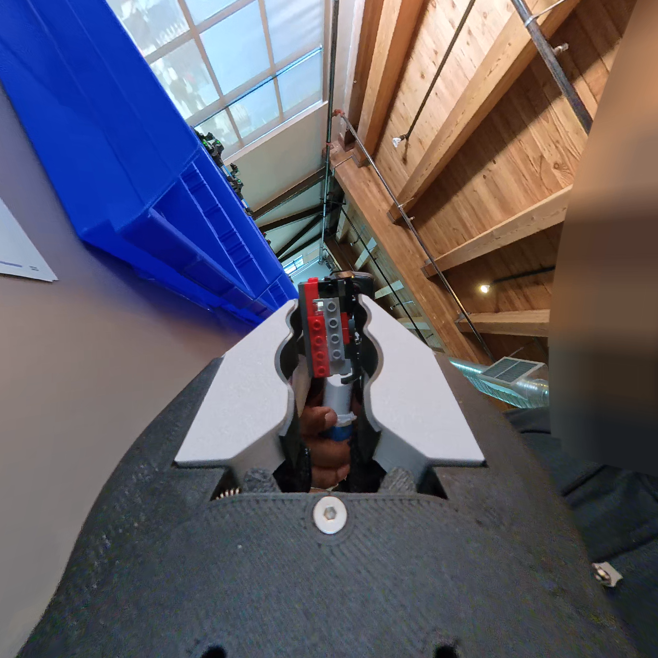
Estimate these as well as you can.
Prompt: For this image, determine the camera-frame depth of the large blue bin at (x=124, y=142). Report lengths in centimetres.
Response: 18.4

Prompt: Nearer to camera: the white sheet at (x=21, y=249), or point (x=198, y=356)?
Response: white sheet at (x=21, y=249)

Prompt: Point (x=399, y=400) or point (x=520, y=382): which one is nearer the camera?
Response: point (x=399, y=400)

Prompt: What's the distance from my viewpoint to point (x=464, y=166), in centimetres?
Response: 333.0

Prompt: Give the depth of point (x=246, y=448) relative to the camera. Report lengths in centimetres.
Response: 6.5

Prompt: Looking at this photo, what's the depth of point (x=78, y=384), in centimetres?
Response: 12.4

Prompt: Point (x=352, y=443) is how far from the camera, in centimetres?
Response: 22.2

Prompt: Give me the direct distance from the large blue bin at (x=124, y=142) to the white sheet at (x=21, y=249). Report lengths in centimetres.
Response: 9.7

